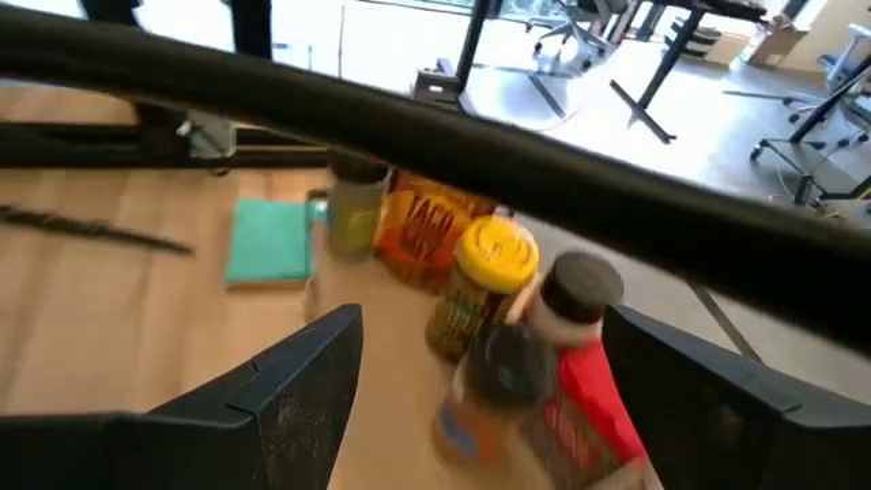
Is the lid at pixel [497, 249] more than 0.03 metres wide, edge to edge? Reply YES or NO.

YES.

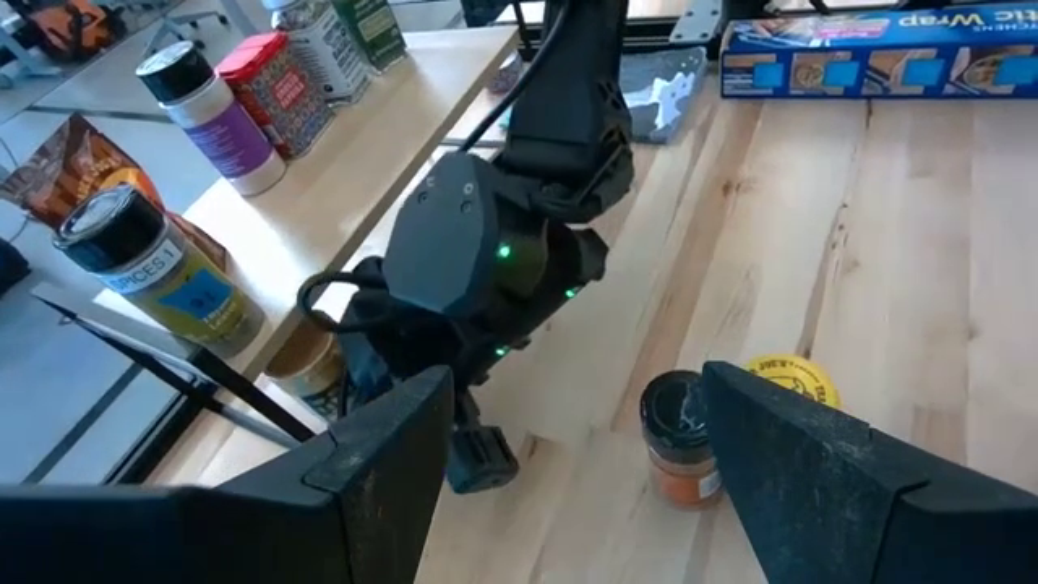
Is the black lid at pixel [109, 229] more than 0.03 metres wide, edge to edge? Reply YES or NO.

YES.

